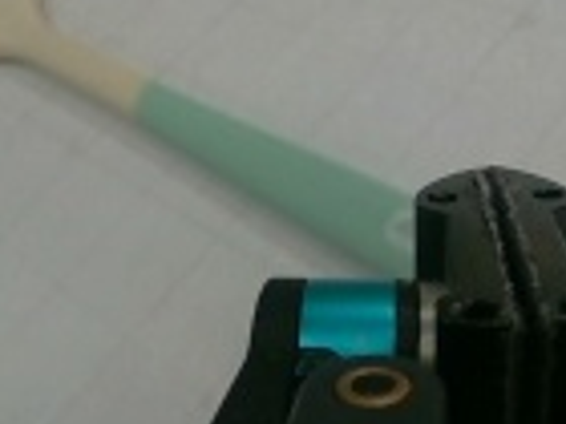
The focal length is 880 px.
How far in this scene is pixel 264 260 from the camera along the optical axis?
156 millimetres

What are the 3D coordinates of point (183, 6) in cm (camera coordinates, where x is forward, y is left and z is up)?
(20.0, 2.1, 4.6)

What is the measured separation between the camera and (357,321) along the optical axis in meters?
0.081

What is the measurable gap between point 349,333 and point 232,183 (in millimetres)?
90

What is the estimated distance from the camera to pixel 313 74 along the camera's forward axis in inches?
6.97

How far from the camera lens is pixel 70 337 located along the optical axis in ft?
0.519

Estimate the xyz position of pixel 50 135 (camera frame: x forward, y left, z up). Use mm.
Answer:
(188, 47, 16)

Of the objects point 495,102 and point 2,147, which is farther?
point 2,147

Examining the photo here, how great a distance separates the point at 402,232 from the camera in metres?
0.150

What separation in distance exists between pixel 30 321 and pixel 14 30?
0.259ft

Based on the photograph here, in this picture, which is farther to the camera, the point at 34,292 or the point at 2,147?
the point at 2,147

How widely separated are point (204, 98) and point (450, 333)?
0.117 metres

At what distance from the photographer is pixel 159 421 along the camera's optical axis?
0.144m

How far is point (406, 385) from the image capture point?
2.65 inches

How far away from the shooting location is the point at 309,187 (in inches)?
6.36

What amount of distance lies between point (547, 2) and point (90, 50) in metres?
0.099

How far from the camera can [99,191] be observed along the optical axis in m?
0.175

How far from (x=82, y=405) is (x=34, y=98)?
75 millimetres

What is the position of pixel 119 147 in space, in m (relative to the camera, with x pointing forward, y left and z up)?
(0.181, 0.032, 0.013)
